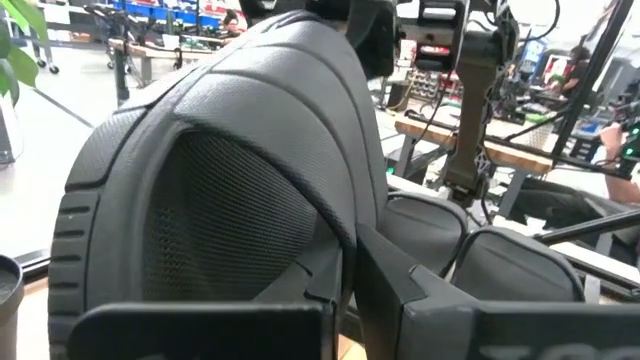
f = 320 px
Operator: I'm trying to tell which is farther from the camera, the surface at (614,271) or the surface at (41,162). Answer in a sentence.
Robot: Measured from the camera, the farther of the surface at (614,271) and the surface at (41,162) is the surface at (41,162).
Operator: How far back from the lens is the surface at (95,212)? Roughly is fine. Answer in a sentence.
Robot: From the lens, the surface at (95,212) is about 7 centimeters away.
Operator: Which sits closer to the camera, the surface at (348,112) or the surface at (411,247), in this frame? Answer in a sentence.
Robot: The surface at (348,112) and the surface at (411,247) differ in depth, and the closer of them is the surface at (348,112).
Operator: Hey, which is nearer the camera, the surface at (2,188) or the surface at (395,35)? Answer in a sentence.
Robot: Looking at the surface at (2,188) and the surface at (395,35), what sits nearer the lens is the surface at (395,35).
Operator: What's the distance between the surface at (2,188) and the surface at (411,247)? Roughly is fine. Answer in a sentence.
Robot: The vector from the surface at (2,188) to the surface at (411,247) has a length of 289 centimeters.
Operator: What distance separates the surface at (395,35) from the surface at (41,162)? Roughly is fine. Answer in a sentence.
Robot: The surface at (395,35) and the surface at (41,162) are 324 centimeters apart.
